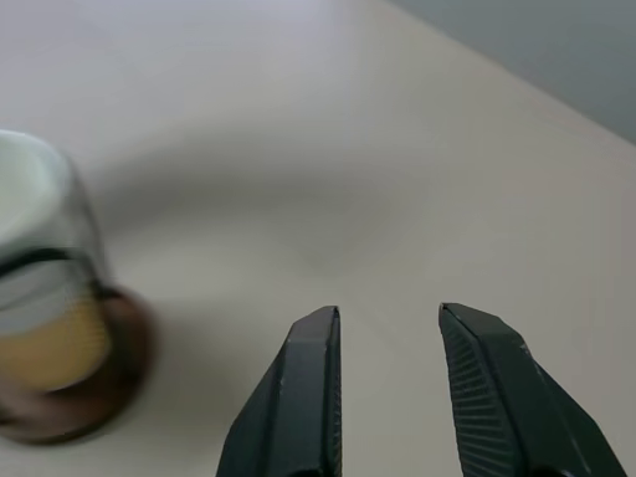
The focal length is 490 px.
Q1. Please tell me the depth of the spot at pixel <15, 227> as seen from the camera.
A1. 175 mm.

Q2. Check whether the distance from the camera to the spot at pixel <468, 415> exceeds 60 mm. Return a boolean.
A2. True

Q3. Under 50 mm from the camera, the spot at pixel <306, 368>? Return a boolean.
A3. False

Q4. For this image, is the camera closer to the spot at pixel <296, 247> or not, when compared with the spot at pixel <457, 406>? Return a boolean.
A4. False

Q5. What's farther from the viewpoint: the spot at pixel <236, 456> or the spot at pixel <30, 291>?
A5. The spot at pixel <30, 291>.

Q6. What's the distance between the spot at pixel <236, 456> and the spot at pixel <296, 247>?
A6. 298 mm.

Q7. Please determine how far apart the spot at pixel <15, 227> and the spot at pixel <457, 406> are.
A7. 163 mm.

